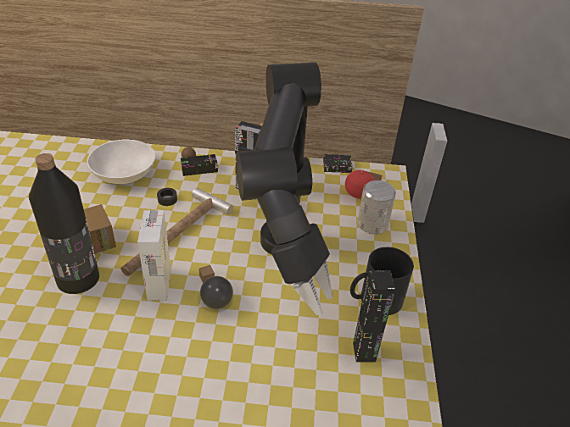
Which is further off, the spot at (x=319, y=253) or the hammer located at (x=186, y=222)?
The hammer located at (x=186, y=222)
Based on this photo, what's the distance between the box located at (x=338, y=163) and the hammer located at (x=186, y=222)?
0.5 metres
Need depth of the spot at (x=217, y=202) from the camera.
1.4 metres
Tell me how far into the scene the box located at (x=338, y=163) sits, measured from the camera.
1.5 metres
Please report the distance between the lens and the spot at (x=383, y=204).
1.3 metres
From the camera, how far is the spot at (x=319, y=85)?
1.0 metres
